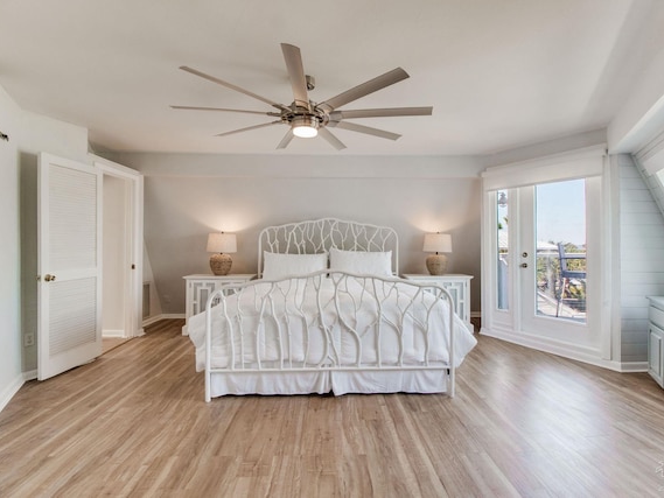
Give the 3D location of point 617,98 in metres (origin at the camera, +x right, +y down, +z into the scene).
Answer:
(2.22, -1.17, 2.45)

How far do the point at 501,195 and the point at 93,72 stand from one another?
13.4ft

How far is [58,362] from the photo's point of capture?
119 inches

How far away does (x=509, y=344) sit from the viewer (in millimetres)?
3719

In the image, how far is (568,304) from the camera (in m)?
3.38

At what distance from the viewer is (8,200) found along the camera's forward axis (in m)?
2.67

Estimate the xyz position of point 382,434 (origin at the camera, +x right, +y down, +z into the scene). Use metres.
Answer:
(0.31, 1.13, 2.00)

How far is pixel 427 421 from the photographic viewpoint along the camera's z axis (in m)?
2.13

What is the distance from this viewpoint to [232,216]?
15.0 feet

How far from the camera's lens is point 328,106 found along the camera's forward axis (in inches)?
80.6

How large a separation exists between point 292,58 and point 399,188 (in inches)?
119

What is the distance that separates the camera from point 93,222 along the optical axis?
11.0ft

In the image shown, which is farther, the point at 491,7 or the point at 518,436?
the point at 518,436

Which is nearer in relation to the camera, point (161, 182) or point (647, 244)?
point (647, 244)

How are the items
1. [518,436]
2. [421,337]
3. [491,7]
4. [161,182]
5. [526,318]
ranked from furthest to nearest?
[161,182] > [526,318] > [421,337] > [518,436] > [491,7]

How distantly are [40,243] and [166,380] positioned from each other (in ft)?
5.01

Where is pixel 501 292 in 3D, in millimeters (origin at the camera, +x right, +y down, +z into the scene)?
(2118, 538, 4011)

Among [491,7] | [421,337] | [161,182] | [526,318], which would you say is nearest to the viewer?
[491,7]

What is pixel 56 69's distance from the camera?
7.45 ft

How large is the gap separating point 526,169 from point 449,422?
2870 mm

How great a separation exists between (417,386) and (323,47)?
94.7 inches

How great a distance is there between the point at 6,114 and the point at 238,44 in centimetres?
208

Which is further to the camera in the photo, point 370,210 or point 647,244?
point 370,210
